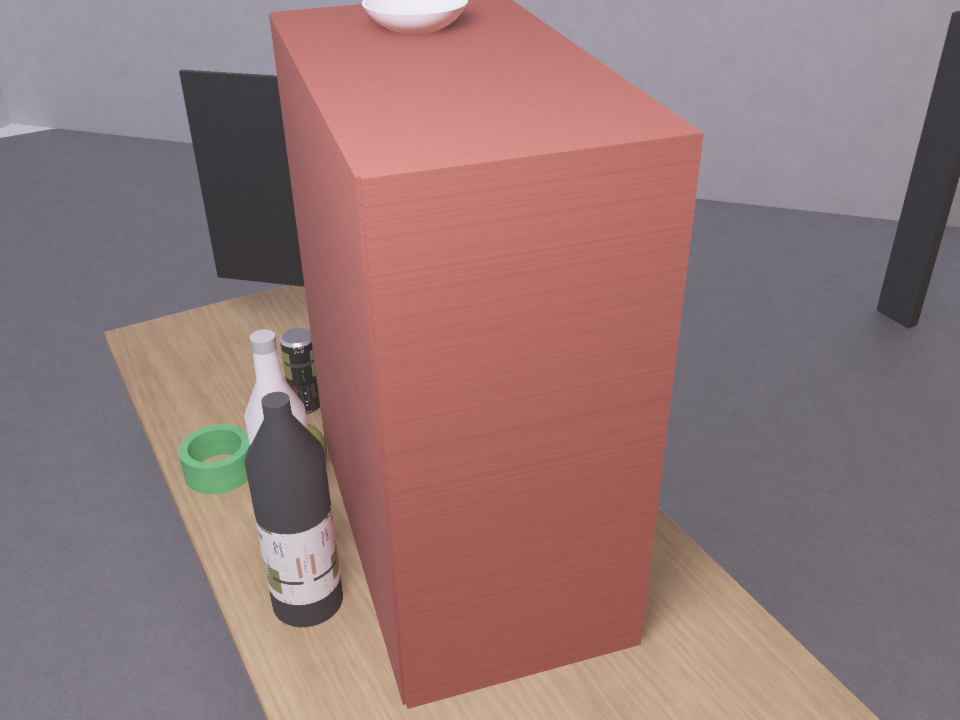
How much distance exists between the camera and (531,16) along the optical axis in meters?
1.09

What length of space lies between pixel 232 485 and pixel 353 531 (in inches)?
8.37

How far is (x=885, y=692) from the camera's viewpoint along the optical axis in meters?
2.10

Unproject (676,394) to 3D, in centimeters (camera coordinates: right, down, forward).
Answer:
(62.0, 10.9, 302.0)

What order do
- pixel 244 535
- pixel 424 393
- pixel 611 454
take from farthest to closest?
pixel 244 535 > pixel 611 454 > pixel 424 393

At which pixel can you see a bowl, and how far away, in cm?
(414, 21), 100.5 cm

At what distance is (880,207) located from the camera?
402.0 centimetres

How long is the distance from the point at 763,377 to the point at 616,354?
2347 millimetres

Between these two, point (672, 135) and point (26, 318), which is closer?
point (672, 135)

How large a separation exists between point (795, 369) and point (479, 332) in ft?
8.29

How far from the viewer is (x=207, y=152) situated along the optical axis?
1462mm

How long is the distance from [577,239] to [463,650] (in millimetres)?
491

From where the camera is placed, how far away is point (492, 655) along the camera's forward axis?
1.06m

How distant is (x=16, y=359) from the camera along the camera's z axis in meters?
3.23

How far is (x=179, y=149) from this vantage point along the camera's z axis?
479.1cm

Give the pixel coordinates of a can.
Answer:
[300,366]

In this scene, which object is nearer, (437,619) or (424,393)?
(424,393)

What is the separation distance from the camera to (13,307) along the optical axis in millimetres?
3518

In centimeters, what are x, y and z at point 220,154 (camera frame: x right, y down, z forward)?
(-39.5, -31.3, 145.9)
